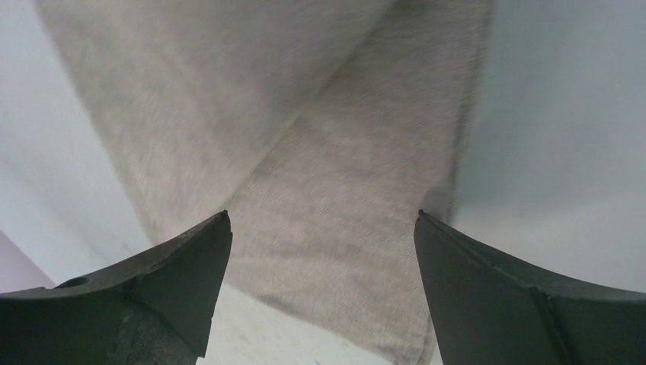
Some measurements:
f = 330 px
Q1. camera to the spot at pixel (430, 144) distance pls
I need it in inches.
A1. Around 5.4 in.

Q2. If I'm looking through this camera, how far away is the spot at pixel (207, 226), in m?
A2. Around 0.123 m.

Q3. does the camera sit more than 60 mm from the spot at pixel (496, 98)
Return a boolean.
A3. True

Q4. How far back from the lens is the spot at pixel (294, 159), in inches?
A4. Around 7.0 in.

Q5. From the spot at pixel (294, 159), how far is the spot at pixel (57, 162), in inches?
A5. Around 12.6 in.

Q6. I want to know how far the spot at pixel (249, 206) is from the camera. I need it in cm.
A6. Around 21.9 cm.

